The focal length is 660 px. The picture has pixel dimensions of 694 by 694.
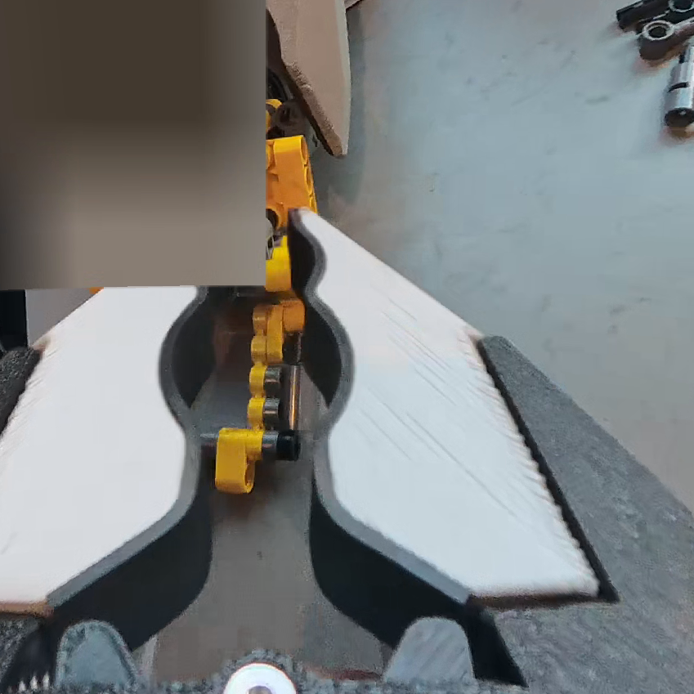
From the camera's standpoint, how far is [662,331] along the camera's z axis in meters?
0.168

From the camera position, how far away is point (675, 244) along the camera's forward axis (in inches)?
6.89

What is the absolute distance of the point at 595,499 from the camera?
79mm

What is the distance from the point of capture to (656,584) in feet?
0.236

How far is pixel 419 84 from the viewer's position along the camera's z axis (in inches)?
8.32

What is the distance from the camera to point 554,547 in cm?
7.4

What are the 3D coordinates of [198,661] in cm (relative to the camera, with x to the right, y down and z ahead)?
(-3.7, 7.3, 16.1)

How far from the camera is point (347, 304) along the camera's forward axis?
0.105 m

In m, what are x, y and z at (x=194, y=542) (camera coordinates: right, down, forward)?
(-0.017, 0.021, 0.073)

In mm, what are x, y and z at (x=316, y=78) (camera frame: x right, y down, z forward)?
(-8, -67, 157)

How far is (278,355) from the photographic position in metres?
0.164

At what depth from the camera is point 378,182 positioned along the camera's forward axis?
20.1 centimetres
